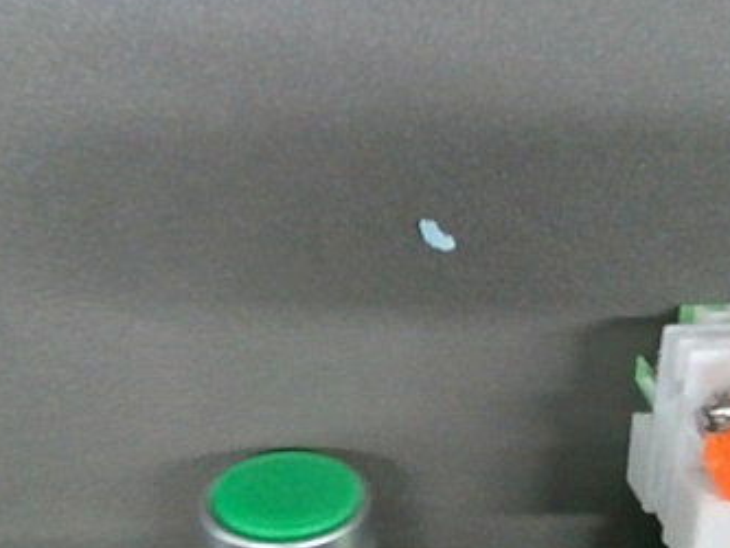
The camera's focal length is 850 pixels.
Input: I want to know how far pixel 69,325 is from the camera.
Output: 13.8 cm from the camera.
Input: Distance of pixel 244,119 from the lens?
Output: Estimated at 12.9 cm.
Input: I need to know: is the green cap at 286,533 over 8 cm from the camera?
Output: yep
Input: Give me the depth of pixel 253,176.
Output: It's roughly 13.2 cm from the lens.
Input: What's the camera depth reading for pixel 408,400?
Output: Close to 14.5 cm.
